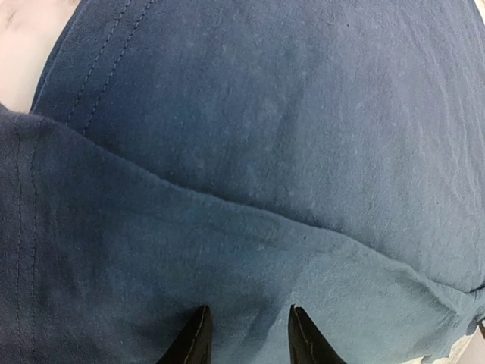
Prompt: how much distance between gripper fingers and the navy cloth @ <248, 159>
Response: Roughly 63mm.

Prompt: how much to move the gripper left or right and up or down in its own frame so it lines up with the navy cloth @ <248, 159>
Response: Left by 1mm, up by 60mm.

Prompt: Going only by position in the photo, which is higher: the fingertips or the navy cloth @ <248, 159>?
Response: The navy cloth @ <248, 159>.

